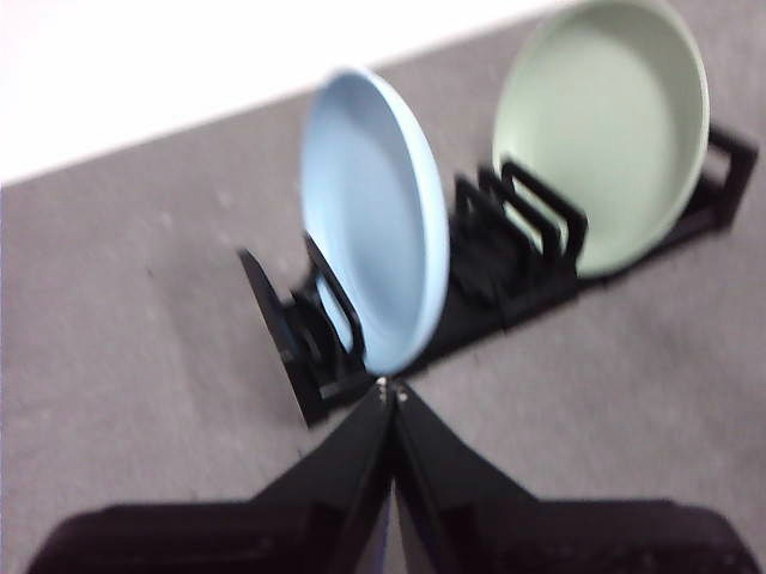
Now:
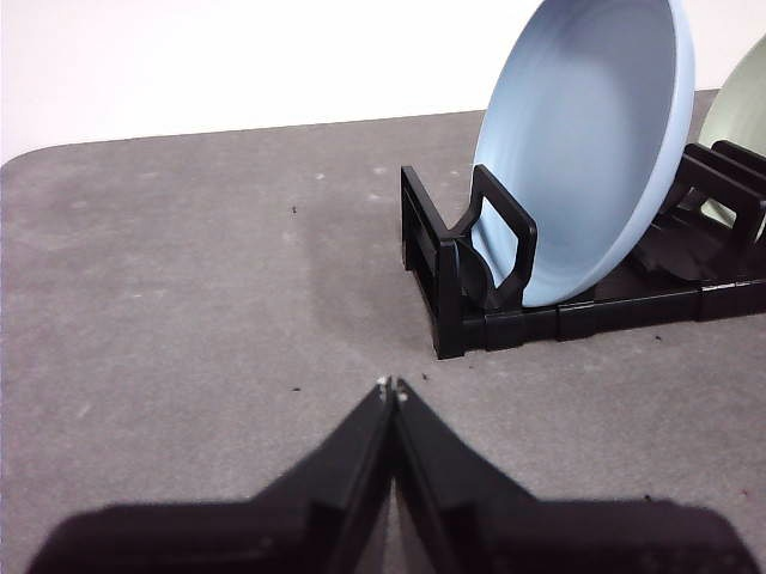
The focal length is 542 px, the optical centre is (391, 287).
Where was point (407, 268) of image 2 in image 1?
[269, 331]
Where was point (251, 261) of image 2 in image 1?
[123, 353]
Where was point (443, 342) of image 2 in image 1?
[308, 416]
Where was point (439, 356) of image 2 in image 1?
[309, 429]
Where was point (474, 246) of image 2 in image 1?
[318, 304]
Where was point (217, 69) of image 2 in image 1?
[23, 110]
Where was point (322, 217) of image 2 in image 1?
[180, 277]
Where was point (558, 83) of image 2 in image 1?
[357, 152]
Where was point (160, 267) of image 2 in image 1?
[37, 382]
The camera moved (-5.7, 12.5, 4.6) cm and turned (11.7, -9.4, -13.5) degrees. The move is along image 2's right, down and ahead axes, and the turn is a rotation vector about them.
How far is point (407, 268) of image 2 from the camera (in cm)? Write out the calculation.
In image 1: (269, 331)
Lens distortion: small
Without the rotation = (269, 331) rotated by (-11.7, 9.4, 13.5) degrees = (337, 422)
Parallax in y = 422 - 268 = 154 px
Pixels from centre = 422 - 287 = 135 px
Depth = (focal length * move down - pixels from centre * move ahead) / parallax = (542 * 12.5 - 135 * 4.6) / 154 = (6775 - 621) / 154 = 6154 / 154 = 40.0 cm
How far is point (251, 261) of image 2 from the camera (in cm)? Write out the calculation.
In image 1: (123, 353)
Lens distortion: small
Without the rotation = (123, 353) rotated by (-11.7, 9.4, 13.5) degrees = (199, 407)
Parallax in y = 407 - 261 = 146 px
Pixels from centre = 407 - 287 = 120 px
Depth = (focal length * move down - pixels from centre * move ahead) / parallax = (542 * 12.5 - 120 * 4.6) / 146 = (6775 - 552) / 146 = 6223 / 146 = 42.6 cm
